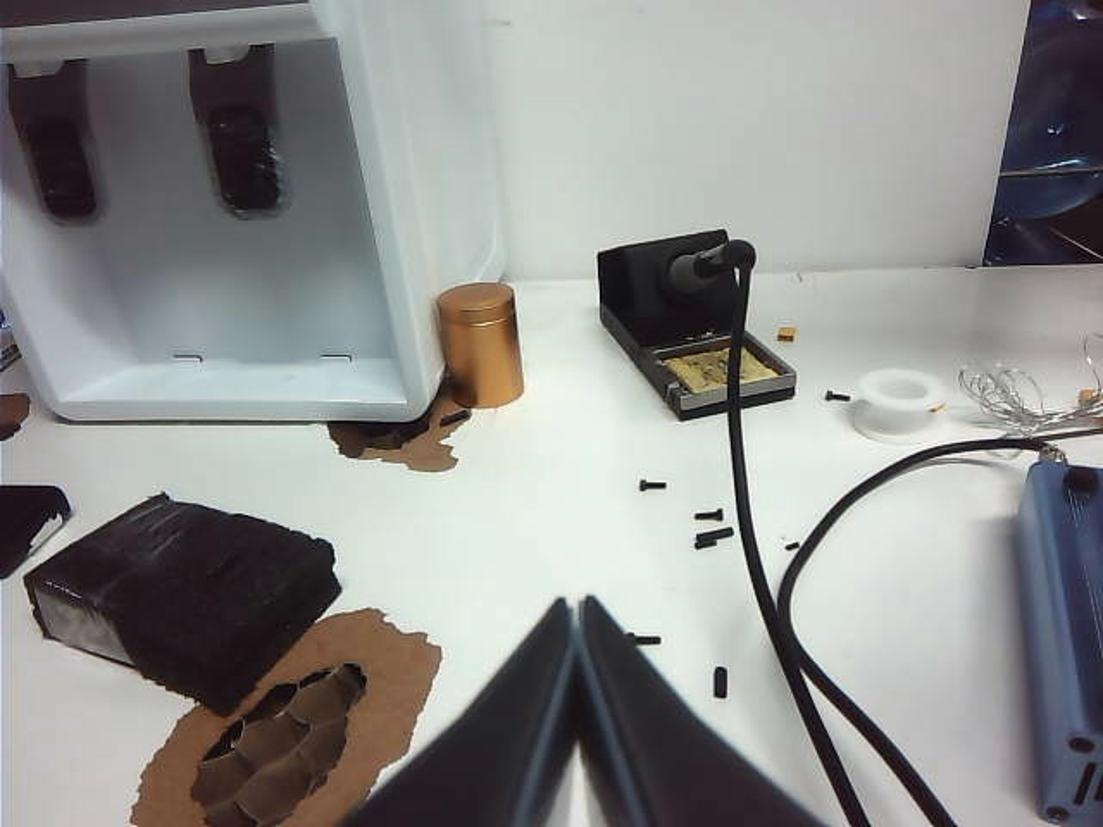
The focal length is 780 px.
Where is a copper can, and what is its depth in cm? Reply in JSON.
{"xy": [479, 340], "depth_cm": 45.6}
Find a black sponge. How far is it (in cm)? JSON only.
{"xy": [190, 593], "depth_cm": 29.8}
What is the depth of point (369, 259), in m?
0.445
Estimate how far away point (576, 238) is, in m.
0.677
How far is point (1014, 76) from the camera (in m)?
0.588
